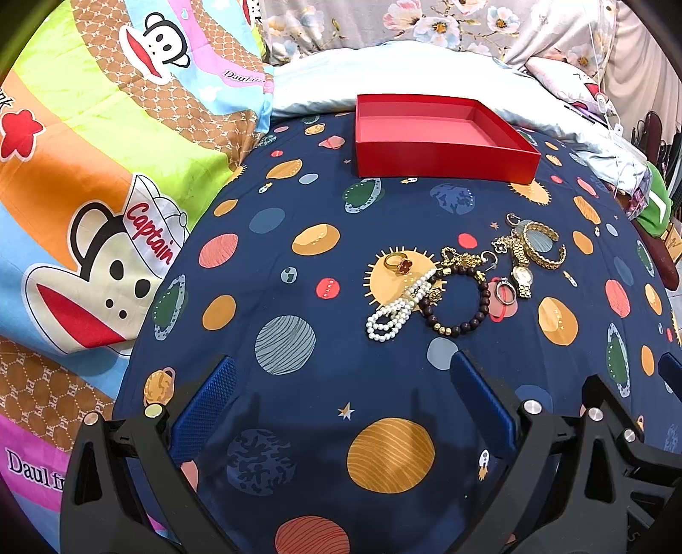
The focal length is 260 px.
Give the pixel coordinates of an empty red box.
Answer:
(439, 137)

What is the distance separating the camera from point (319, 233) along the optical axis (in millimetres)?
254

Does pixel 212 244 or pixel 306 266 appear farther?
pixel 212 244

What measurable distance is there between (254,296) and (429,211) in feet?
0.63

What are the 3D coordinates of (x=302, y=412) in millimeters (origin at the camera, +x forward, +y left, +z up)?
(158, 26, -90)

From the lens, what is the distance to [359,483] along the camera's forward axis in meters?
0.12

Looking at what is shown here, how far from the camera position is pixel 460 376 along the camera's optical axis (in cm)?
10.0

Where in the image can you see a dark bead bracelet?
(458,301)

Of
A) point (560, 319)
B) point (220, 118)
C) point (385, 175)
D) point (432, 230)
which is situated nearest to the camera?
point (560, 319)

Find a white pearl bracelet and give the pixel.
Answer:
(394, 309)

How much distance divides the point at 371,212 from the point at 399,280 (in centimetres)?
8.8

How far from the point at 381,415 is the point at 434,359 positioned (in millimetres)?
54

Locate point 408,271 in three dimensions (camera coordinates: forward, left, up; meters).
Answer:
(0.218, -0.058, 0.005)

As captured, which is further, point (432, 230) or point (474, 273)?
point (432, 230)

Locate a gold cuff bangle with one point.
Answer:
[544,247]

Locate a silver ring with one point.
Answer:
[504, 291]

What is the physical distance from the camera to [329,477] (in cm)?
12.9

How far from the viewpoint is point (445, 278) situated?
0.21 m

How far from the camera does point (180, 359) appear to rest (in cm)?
18.5

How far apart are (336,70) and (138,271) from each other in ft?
2.55

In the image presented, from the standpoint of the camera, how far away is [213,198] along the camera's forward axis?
332 millimetres

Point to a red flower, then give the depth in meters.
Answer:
(399, 263), 0.224 meters

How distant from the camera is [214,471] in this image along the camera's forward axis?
130 mm
